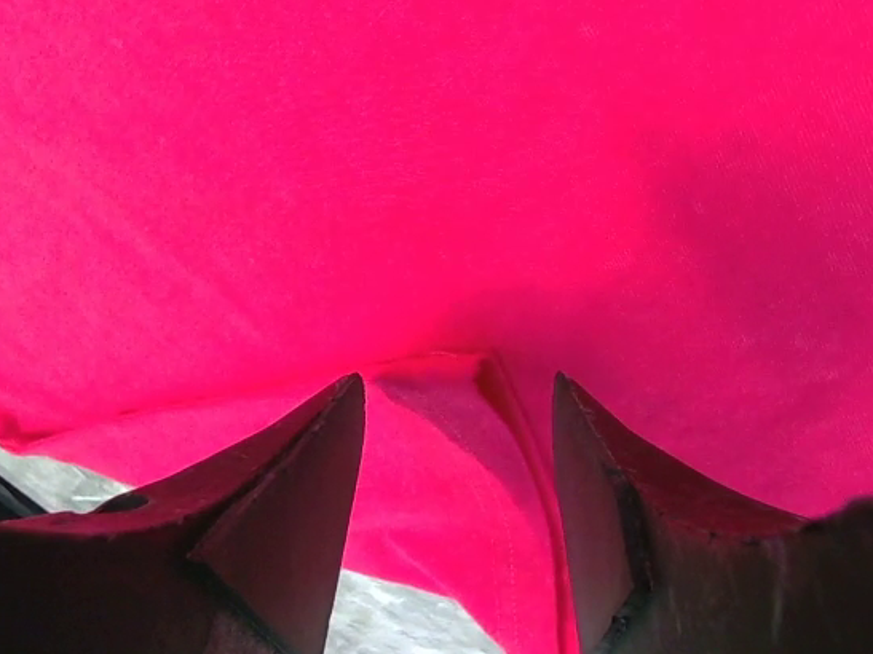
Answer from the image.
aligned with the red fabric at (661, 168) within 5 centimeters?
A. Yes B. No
B.
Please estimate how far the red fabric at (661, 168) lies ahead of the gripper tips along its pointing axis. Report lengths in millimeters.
14 millimeters
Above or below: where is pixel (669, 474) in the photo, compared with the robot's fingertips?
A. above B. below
B.
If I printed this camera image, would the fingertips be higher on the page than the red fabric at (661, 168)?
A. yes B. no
B.
